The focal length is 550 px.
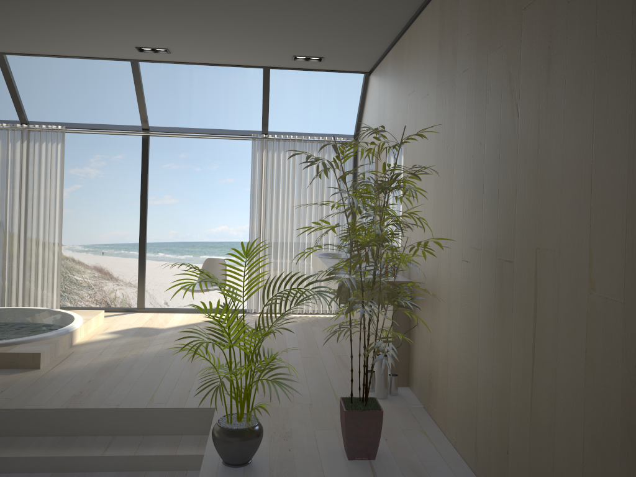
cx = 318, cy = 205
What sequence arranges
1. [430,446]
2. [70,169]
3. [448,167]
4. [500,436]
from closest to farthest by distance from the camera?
[500,436] < [430,446] < [448,167] < [70,169]

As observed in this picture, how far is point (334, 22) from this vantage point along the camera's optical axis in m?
4.33

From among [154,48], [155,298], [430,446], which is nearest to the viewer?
[430,446]

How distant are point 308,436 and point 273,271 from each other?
3403 millimetres

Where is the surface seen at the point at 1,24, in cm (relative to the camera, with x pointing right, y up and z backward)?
(-268, 153, -466)

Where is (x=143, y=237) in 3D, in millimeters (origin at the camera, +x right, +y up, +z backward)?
(-2019, -372, -6372)

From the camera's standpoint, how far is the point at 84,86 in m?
15.3

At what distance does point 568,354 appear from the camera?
6.34ft

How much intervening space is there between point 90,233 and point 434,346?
14.0 m

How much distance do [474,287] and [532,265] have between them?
0.63 metres

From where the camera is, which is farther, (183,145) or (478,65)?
(183,145)

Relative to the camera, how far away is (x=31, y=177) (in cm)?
617

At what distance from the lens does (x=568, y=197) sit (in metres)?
1.96

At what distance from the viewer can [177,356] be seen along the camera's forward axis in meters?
4.61

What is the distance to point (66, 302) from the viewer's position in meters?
15.2

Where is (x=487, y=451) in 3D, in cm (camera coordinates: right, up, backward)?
(80, -116, -260)

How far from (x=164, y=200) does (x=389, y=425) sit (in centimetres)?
1396

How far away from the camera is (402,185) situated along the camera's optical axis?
2.76m

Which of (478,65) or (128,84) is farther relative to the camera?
(128,84)

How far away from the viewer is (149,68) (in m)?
16.1

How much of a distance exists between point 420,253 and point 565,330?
1.87 metres

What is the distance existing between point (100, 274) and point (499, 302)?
15.0m

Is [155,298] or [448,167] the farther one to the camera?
[155,298]
